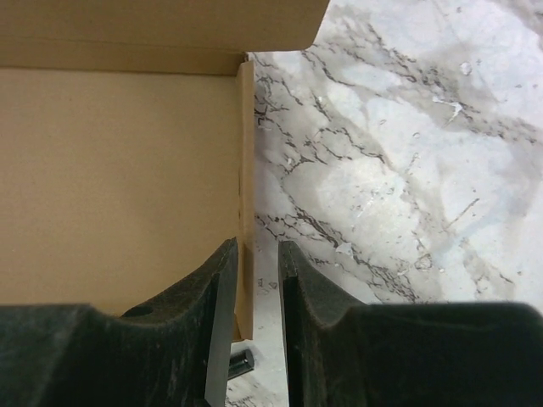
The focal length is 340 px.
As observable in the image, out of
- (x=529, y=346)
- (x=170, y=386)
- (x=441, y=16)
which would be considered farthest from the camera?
(x=441, y=16)

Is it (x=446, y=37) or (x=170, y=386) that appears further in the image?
(x=446, y=37)

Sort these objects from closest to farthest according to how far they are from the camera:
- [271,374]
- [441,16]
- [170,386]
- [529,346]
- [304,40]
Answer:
[529,346], [170,386], [304,40], [441,16], [271,374]

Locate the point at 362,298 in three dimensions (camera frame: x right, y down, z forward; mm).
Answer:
(50, 52, 186)

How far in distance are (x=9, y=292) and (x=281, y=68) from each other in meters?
0.184

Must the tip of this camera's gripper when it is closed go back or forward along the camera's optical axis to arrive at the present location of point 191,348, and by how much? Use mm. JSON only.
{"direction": "back", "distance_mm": 87}

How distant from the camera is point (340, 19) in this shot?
0.164 metres

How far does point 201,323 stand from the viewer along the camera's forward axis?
0.237 feet

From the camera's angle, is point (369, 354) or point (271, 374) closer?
point (369, 354)

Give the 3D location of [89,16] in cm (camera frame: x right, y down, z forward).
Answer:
(-6.8, -6.9, 12.1)

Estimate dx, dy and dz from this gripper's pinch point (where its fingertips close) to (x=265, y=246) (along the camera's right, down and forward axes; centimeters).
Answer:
(0.3, 0.4, 3.5)

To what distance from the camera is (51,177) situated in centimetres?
16.9

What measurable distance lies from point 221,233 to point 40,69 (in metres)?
0.121

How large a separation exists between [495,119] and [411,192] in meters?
0.055

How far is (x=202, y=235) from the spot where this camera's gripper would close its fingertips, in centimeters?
4.4

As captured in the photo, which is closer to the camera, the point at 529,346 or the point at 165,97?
the point at 529,346

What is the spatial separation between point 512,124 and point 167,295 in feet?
0.591

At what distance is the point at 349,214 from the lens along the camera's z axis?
0.587 ft

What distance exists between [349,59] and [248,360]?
0.559 feet

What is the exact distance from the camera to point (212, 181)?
0.578 ft

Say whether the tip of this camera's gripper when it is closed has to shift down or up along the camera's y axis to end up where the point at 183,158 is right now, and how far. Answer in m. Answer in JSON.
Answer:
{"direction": "up", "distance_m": 0.042}

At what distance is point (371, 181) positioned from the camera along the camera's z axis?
0.576 ft

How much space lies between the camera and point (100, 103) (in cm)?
16.7

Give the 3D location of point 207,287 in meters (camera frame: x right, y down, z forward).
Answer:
(-0.018, 0.022, 0.090)

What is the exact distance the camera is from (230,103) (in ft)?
0.562

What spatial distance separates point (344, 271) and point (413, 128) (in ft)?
0.275

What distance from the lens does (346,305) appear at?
0.076 m
